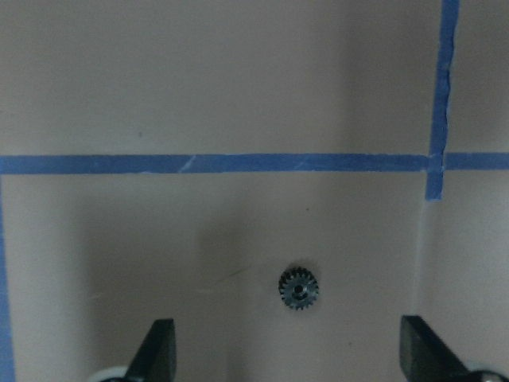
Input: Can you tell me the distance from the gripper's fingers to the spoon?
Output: Not in frame
